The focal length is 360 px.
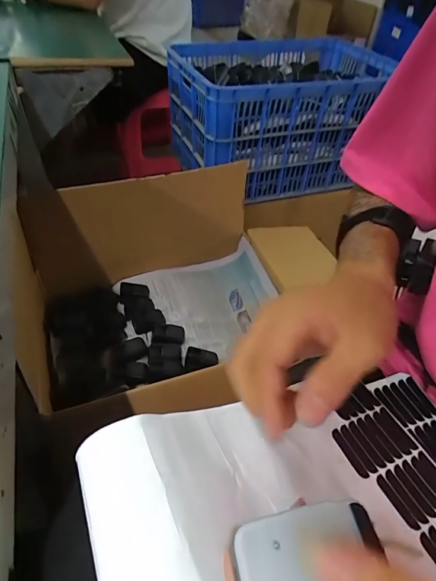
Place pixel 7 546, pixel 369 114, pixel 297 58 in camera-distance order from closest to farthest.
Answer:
pixel 7 546
pixel 369 114
pixel 297 58

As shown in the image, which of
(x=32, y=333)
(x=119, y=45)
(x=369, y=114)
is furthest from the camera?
(x=119, y=45)

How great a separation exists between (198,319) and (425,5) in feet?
8.184

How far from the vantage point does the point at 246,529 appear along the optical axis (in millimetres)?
157

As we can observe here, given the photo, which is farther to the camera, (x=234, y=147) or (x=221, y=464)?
(x=234, y=147)

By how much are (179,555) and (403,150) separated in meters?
0.346

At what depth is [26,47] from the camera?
1401mm

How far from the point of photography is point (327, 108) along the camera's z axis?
873mm

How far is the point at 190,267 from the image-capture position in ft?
3.015

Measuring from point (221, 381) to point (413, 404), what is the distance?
1.185 ft

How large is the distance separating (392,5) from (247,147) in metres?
2.087

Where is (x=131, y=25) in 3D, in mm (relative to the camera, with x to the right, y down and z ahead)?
(-307, -939, 1283)

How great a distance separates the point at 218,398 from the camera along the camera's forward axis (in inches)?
24.51

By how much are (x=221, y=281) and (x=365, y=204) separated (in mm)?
569

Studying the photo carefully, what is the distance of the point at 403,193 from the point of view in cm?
34.0

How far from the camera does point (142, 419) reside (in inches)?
8.63

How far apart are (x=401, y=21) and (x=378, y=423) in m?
2.726

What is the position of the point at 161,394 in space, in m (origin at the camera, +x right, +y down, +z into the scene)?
(-0.094, 0.172, 0.602)

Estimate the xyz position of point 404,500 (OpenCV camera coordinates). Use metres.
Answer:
(0.129, 0.146, 0.251)

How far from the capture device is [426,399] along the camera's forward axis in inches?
12.42

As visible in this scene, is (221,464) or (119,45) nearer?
(221,464)

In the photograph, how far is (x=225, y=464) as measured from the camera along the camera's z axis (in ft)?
0.762

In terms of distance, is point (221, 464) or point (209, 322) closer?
point (221, 464)
